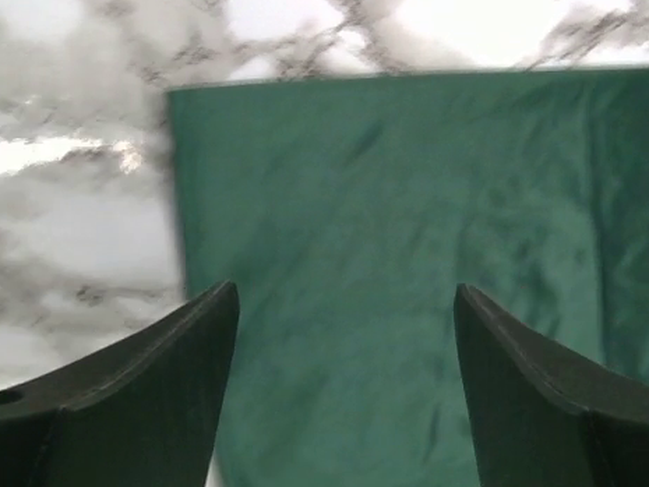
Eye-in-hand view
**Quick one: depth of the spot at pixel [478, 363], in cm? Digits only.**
12.0

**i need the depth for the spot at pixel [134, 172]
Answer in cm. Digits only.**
23.4

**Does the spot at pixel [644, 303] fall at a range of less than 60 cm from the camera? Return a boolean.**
true

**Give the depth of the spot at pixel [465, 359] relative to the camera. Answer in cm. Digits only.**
13.4

